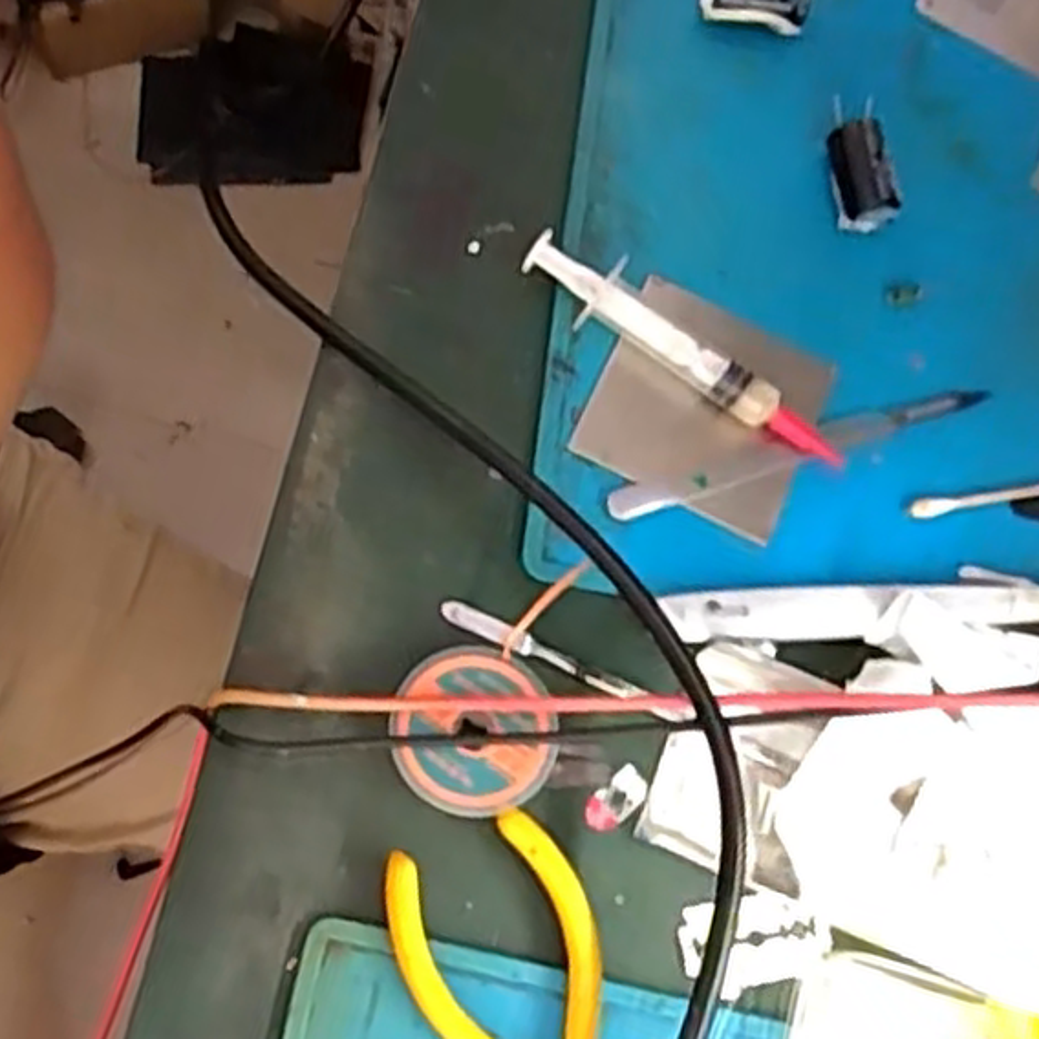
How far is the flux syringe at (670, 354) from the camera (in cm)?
36.3
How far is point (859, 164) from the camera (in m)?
0.379
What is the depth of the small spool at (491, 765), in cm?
32.8
